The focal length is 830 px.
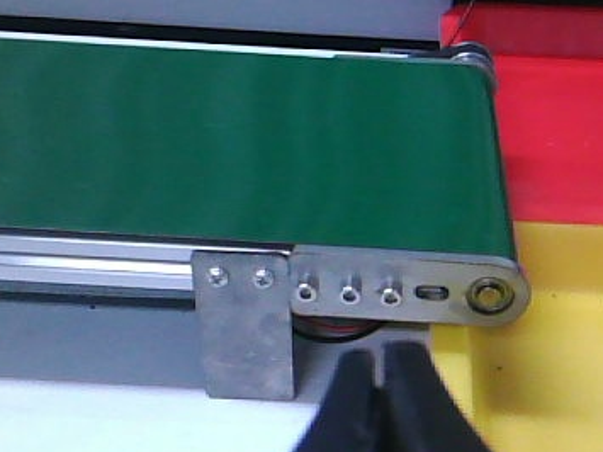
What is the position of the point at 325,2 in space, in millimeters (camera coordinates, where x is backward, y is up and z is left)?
(-564, 153, -16)

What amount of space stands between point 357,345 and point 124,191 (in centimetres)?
11.0

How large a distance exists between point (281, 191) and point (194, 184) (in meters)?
0.03

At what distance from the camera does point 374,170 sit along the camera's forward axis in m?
0.33

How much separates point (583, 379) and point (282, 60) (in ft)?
0.66

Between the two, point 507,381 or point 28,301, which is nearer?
point 507,381

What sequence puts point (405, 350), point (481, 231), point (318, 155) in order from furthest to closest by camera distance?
1. point (318, 155)
2. point (481, 231)
3. point (405, 350)

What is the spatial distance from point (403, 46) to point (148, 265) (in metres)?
0.33

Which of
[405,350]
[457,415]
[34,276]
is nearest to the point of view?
[457,415]

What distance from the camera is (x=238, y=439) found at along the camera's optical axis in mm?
315

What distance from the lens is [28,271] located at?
0.31 m

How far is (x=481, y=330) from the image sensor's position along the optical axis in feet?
1.13

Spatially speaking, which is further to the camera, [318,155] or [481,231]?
[318,155]

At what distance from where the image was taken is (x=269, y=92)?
37.9cm

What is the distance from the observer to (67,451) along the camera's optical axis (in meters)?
0.32

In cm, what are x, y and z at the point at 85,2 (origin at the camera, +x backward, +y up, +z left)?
(-59.9, 15.7, 15.0)

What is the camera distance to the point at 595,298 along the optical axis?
35.4 cm

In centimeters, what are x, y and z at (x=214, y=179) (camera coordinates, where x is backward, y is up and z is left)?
(-32.4, 1.8, 3.3)

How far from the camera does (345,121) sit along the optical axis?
0.36 metres

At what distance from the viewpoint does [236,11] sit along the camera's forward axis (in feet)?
1.91

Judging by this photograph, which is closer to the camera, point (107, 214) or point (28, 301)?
point (107, 214)

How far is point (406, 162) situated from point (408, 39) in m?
0.27

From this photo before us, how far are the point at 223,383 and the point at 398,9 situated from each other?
325mm
